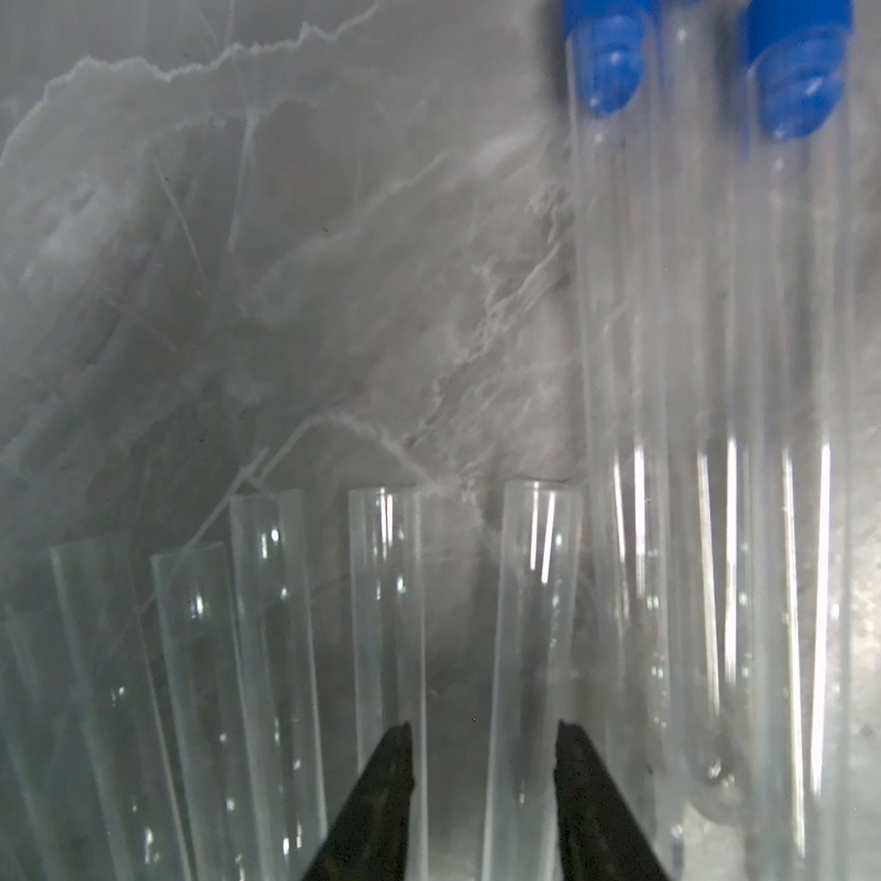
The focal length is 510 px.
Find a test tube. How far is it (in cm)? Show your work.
Pixel: (543, 508)
Edges: (492, 698), (573, 702)
Size in the image = √((573 − 492)² + (702 − 698)²) = 81 px
Real size ≈ 1.7 cm
Distance from the camera = focal length × real size / size in the image = 510 × 1.7 / 81 = 10.7 cm
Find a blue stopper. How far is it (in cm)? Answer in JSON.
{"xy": [798, 33], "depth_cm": 8.1}
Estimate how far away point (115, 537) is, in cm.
13.3
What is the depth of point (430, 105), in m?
0.108
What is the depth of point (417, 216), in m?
0.110
